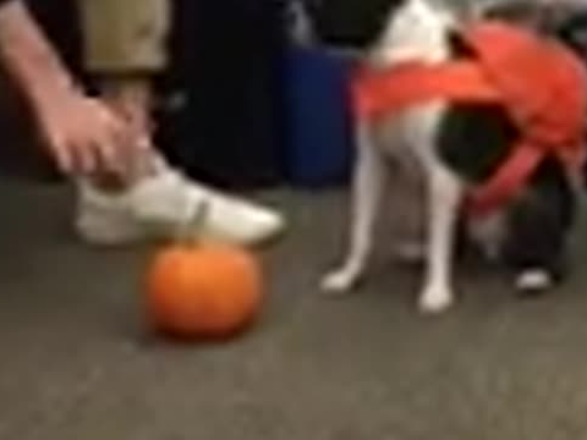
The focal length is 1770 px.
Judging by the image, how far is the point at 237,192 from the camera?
7.62ft

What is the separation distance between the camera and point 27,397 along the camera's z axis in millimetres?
1640

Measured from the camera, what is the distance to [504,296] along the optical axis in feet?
6.27

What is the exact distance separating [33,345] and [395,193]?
0.46 meters

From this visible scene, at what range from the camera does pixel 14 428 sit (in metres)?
1.57

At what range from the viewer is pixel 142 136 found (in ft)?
6.73

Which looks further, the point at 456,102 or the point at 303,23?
the point at 303,23

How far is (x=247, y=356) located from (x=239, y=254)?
106 millimetres

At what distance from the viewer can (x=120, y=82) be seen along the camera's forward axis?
2134 mm

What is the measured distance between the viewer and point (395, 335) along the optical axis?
1796 millimetres

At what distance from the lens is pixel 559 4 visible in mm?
2116

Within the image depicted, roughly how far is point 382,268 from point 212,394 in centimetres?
42

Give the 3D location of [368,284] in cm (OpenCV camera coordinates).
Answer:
(8, 7, 196)

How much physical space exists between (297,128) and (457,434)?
86 cm

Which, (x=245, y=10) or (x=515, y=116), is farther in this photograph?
(x=245, y=10)

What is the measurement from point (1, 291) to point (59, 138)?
45cm

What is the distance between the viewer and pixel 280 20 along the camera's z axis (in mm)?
2292

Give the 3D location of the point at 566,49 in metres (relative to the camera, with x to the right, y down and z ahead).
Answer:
(0.31, -0.20, 2.03)

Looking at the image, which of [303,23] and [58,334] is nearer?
[58,334]

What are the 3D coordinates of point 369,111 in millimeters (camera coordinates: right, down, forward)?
(81, -115, 1871)

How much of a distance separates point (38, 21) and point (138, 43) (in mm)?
236
